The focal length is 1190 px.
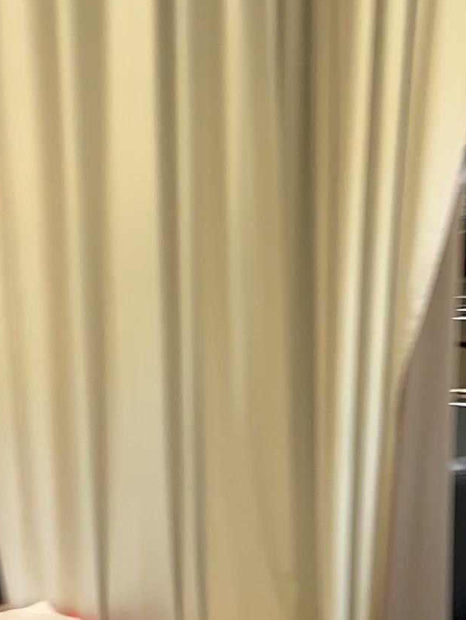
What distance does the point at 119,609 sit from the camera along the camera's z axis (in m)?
2.33

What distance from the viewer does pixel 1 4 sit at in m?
2.08

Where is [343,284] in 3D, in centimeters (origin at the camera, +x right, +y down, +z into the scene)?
(18, -4, 193)

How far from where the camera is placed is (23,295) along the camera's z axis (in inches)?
86.8

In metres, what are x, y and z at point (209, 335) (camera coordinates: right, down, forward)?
(-0.04, 0.05, 2.15)

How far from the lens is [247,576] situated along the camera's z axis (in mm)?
2272

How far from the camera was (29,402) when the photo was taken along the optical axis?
7.44 feet

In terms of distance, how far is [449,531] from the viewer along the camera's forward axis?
13.2ft

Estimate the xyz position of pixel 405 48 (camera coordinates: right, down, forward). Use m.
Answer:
(0.26, -0.40, 1.89)

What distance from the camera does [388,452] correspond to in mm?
1919

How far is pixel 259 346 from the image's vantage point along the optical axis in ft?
7.05

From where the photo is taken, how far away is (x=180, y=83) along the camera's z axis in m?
2.05
